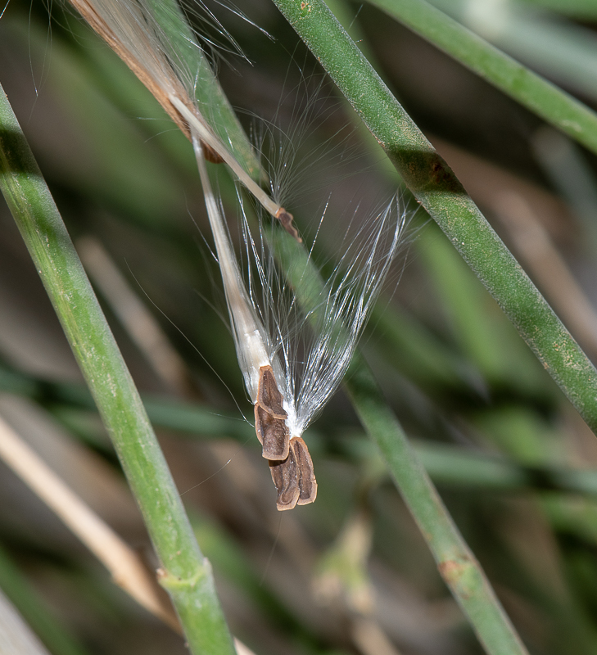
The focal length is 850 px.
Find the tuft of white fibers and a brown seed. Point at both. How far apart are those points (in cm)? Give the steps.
Tuft of white fibers: at (317, 302), depth ~ 7.4 cm
Brown seed: at (271, 435), depth ~ 6.6 cm
Gap in the image plane ~ 1.1 cm
Depth gap = 7.4 - 6.6 = 0.8 cm
Straight-line distance = sqrt(gap in the image plane**2 + depth gap**2) = sqrt(1.1**2 + 0.8**2) = 1.4 cm
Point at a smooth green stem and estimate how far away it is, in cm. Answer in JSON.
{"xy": [407, 472], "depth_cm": 7.5}
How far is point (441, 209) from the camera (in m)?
0.060
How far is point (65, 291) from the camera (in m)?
0.061
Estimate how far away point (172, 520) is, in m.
0.064
